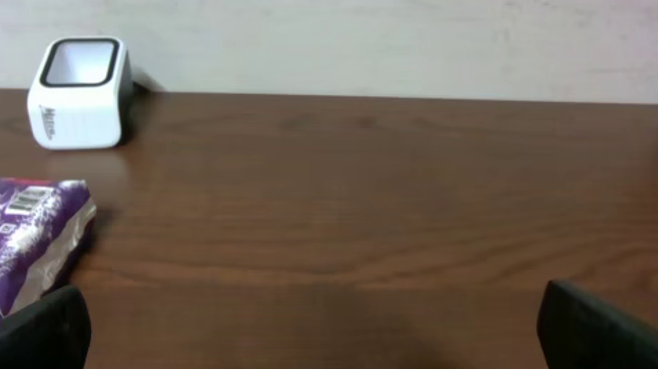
How far is it from the surface at (513, 291) over to the surface at (362, 121)? Give it in millimeters. Roughly is fine.
=> roughly 280 mm
How far is it from the surface at (40, 88) over to the surface at (329, 73)? Give it in millimeters. Roughly is fine.
=> roughly 338 mm
How far is it from the surface at (593, 98) over to the surface at (506, 208)? Give it in millimeters. Roughly is fine.
=> roughly 340 mm
